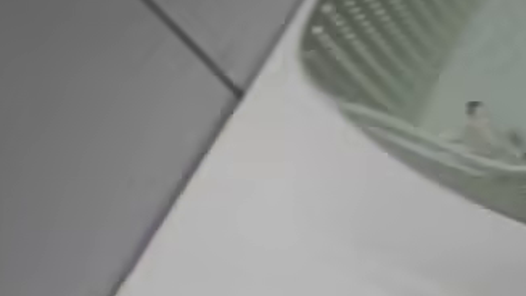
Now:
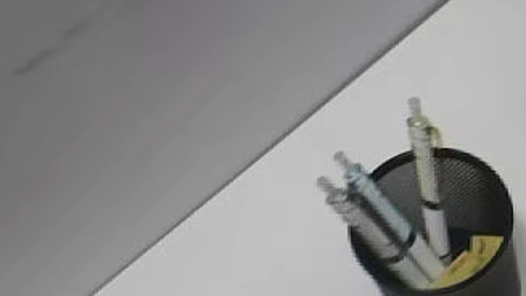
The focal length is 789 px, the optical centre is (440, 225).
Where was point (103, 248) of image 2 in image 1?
out of view
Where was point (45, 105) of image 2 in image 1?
out of view
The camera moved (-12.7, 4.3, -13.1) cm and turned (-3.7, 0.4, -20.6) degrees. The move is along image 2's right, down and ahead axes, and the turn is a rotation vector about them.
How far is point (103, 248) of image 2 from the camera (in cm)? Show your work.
Same point in image 1: out of view, so can't triangulate
Depth ≈ 49.2 cm
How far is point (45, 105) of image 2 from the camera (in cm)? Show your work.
Same point in image 1: out of view, so can't triangulate
Depth ≈ 39.4 cm
